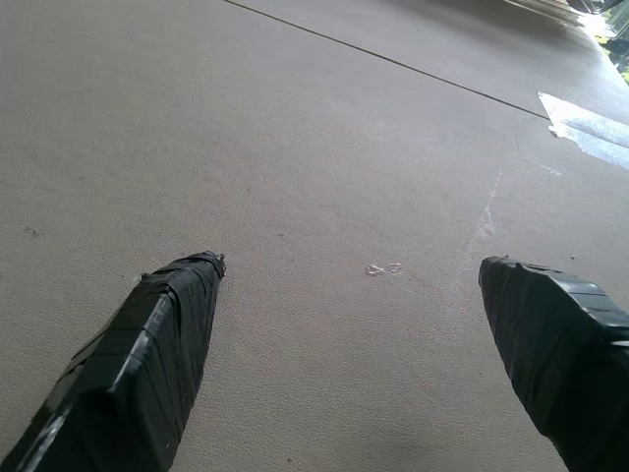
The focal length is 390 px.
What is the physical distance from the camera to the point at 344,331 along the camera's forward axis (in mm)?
120

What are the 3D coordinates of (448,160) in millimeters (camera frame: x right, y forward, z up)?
(70, 195, 38)

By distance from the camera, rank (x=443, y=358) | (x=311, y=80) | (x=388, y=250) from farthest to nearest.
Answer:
(x=311, y=80) > (x=388, y=250) > (x=443, y=358)

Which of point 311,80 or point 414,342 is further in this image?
point 311,80

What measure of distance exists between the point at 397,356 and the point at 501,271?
44 mm

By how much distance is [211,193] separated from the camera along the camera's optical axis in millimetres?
140

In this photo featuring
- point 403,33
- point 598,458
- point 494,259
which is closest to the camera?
point 598,458

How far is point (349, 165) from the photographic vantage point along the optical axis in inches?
6.71

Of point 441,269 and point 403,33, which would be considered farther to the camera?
point 403,33

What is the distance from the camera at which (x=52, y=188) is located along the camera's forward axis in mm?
124

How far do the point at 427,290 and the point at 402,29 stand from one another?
22.9cm

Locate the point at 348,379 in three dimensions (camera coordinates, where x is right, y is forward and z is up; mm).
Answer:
(11, 110, -41)

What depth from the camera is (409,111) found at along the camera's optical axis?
0.216m

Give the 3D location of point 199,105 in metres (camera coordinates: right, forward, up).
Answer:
(-0.048, 0.169, 0.057)

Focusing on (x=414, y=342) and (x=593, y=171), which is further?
(x=593, y=171)

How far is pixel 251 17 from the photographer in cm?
23.6

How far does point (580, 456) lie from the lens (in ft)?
0.212

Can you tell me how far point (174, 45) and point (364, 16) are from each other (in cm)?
15.5

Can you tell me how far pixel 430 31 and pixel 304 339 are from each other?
0.922 feet

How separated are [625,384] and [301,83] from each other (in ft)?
0.610

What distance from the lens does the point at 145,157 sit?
143 millimetres

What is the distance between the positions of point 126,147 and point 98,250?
4.7cm

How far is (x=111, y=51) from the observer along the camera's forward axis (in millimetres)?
176
